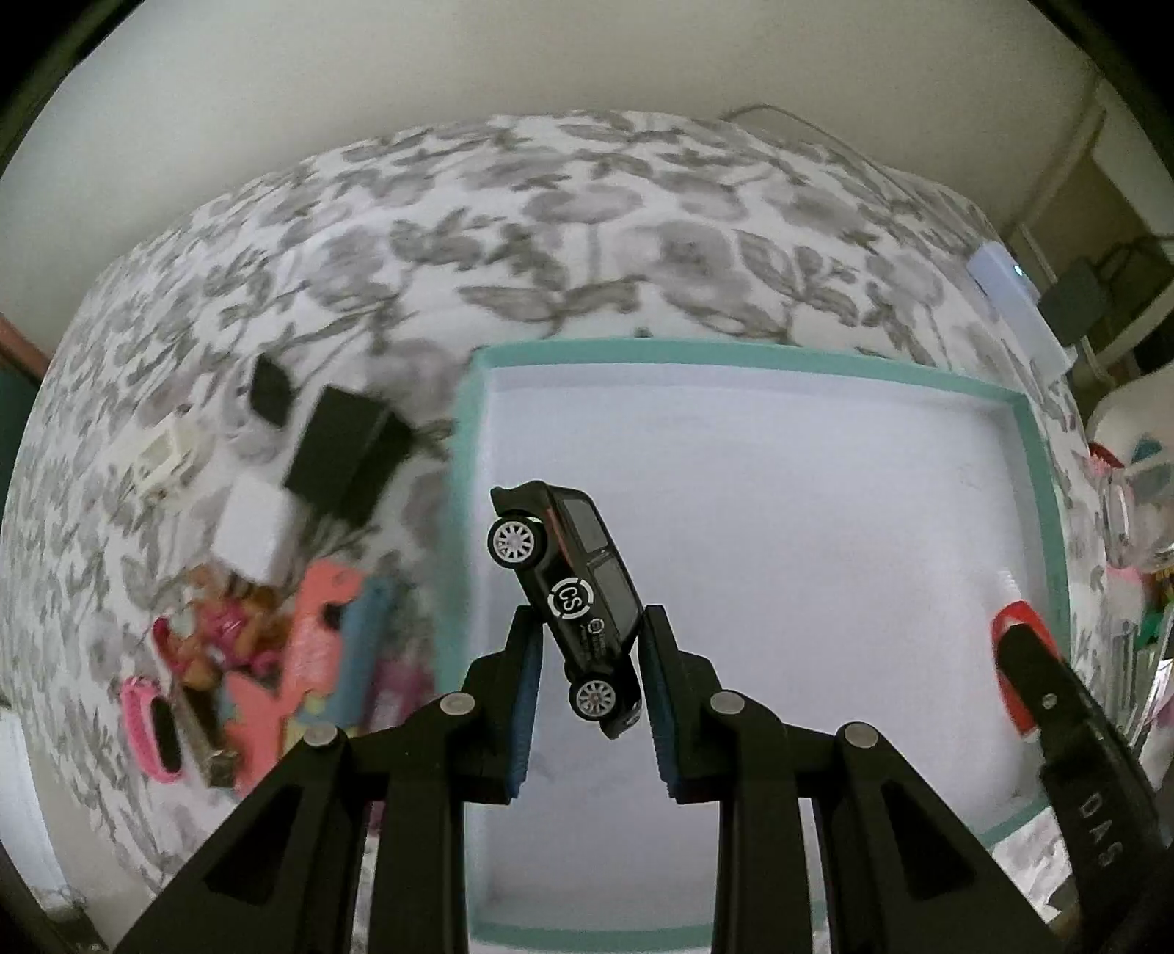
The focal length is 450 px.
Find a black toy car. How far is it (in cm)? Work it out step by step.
Location: (548, 534)
Edge pixels: (544, 618), (627, 574)
Span in the image = √((627 − 544)² + (618 − 574)²) = 94 px
Physical span ≈ 2.4 cm
Distance = focal length × physical span / span in the image = 450 × 2.4 / 94 = 11.5 cm
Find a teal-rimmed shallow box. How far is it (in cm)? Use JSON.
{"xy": [556, 369], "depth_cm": 17.9}
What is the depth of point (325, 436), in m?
0.165
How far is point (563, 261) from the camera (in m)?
0.216
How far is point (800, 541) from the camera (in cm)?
16.7
